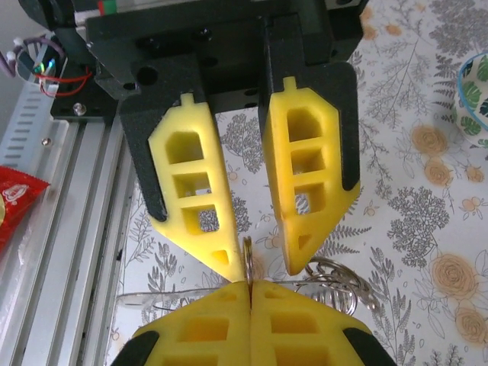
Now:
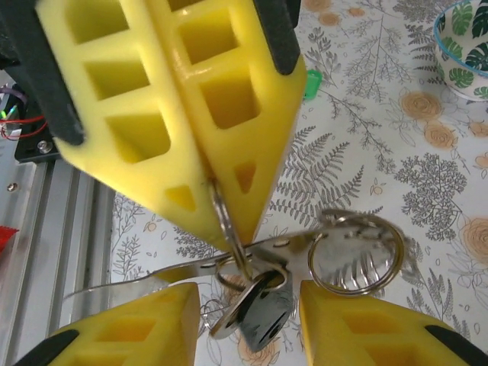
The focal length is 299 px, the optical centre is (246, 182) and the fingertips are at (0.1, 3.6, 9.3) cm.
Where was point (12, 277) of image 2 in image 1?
[41, 223]
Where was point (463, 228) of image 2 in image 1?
[435, 260]
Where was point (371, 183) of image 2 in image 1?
[367, 204]
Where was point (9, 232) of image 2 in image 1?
[42, 184]
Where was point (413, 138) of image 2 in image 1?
[414, 170]
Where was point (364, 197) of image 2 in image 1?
[357, 216]
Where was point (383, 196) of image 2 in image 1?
[374, 218]
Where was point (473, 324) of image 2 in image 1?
[419, 339]
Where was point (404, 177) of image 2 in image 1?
[396, 204]
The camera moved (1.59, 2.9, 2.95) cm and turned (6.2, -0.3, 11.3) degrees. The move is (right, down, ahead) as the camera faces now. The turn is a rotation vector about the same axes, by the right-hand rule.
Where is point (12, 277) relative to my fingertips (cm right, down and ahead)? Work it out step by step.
Same point in image 1: (41, 223)
Lens distortion: small
Corrected for the turn = (41, 223) rotated by (-6.2, 0.3, -11.3) degrees = (53, 297)
Parallax in x = 53 - 12 = 41 px
Pixels from centre = 53 - 246 = -193 px
Depth = (focal length * move right - pixels from centre * move ahead) / parallax = (299 * 1.59 - (-193) * 2.95) / 41 = (475.41 - (-569.35)) / 41 = 1044.76 / 41 = 25.5 cm
Right of the camera ≈ -20.3 cm
Down from the camera ≈ 8.1 cm
From the fingertips = (right, down, depth) - fingertips = (-20.3, 8.1, 25.5) - (0.1, 3.6, 9.3) = (-20.4, 4.5, 16.2) cm
Between the fingers? no
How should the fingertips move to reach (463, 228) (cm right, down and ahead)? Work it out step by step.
Same point in image 1: (435, 260)
Lens distortion: small
Corrected for the turn = (435, 260) rotated by (-6.2, 0.3, -11.3) degrees = (458, 255)
Parallax in y = 255 - 228 = 27 px
Pixels from centre = 255 - 182 = 73 px
Depth = (focal length * move down - pixels from centre * move ahead) / parallax = (299 * 2.9 - 73 * 2.95) / 27 = (867.1 - 215.35) / 27 = 651.75 / 27 = 24.1 cm
Right of the camera ≈ 17.8 cm
Down from the camera ≈ 3.7 cm
From the fingertips = (right, down, depth) - fingertips = (17.8, 3.7, 24.1) - (0.1, 3.6, 9.3) = (17.7, 0.1, 14.8) cm
Between the fingers? no
